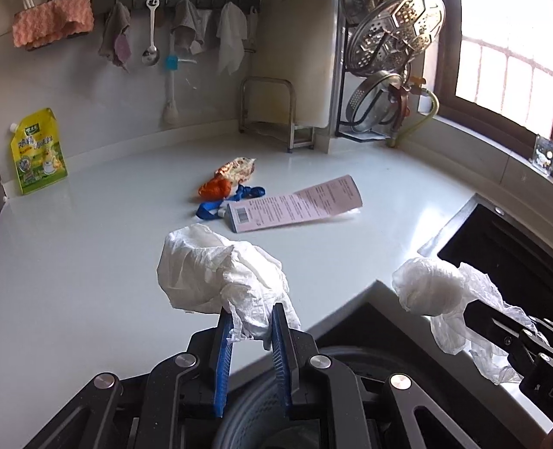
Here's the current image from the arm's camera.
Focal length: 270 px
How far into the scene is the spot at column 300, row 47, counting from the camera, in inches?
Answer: 19.6in
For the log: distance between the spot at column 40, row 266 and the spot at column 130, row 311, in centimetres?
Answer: 16.9cm
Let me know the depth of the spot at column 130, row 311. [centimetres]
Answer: 21.0cm
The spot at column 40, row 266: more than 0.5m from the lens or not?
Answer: no
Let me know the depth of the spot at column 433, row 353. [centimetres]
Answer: 22.6cm
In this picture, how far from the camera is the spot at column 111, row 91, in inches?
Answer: 18.5in
